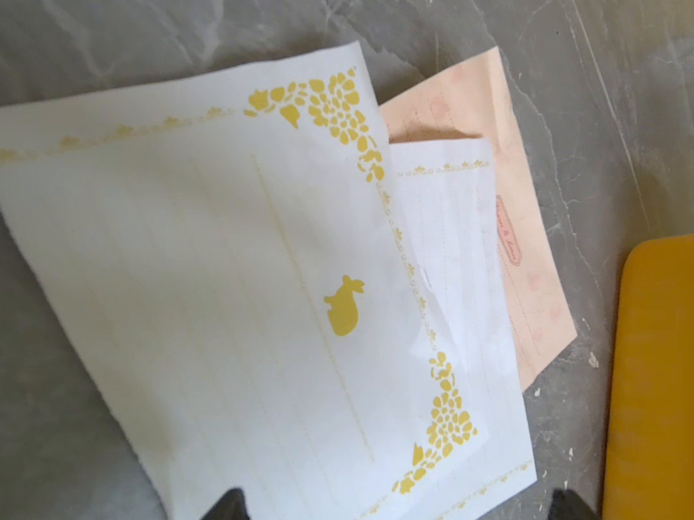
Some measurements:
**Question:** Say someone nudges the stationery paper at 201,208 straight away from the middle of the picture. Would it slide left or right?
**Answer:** Left.

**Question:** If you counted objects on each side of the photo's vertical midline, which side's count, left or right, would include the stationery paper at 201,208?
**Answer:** Left.

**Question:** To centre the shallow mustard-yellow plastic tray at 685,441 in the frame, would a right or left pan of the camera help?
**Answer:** Right.

